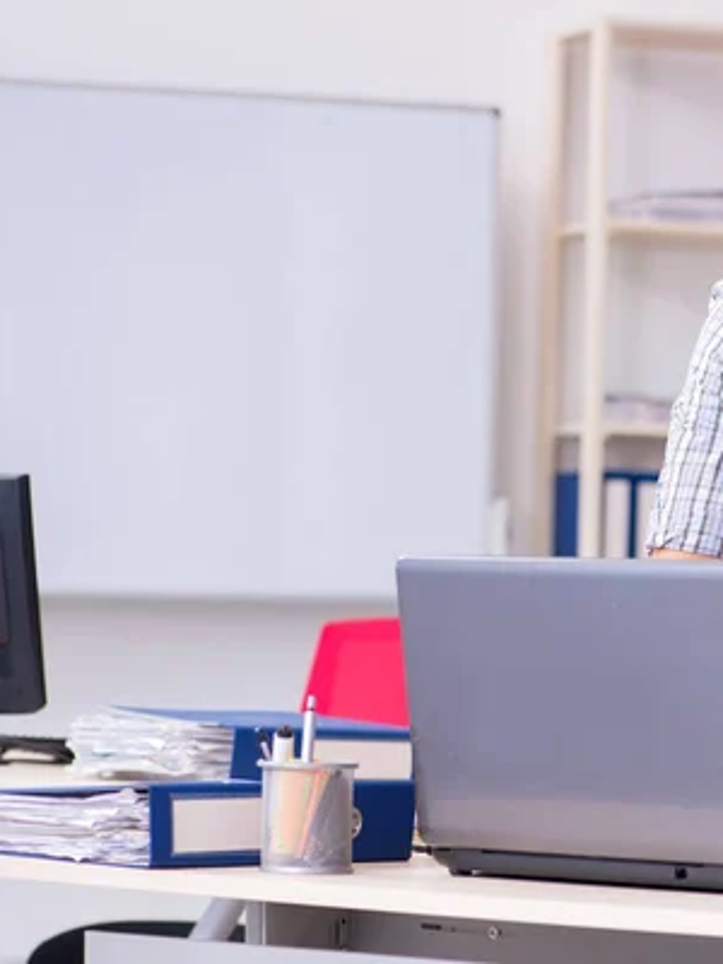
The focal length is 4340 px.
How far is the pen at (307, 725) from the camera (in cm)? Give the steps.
Opposite edges: (310, 694), (306, 763)
True size across the line of sight ≈ 6.6 cm
Size in pixels = √((310 - 306)² + (763 - 694)²) = 69 px
Distance from the camera = focal length × true size / size in pixels = 4340 × 6.6 / 69 = 415.1 cm
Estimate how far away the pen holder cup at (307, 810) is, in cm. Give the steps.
Opposite edges: (307, 762), (307, 873)
True size across the line of sight ≈ 10.4 cm
Size in pixels = 873 - 762 = 111 px
Distance from the camera = focal length × true size / size in pixels = 4340 × 10.4 / 111 = 406.6 cm
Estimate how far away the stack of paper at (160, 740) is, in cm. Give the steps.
Opposite edges: (67, 744), (233, 744)
True size across the line of sight ≈ 18.4 cm
Size in pixels = 233 - 67 = 166 px
Distance from the camera = focal length × true size / size in pixels = 4340 × 18.4 / 166 = 481.1 cm
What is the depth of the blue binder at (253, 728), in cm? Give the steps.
Opposite edges: (121, 708), (410, 777)
True size across the line of sight ≈ 33.0 cm
Size in pixels = √((410 - 121)² + (777 - 708)²) = 297 px
Distance from the camera = focal length × true size / size in pixels = 4340 × 33.0 / 297 = 482.2 cm
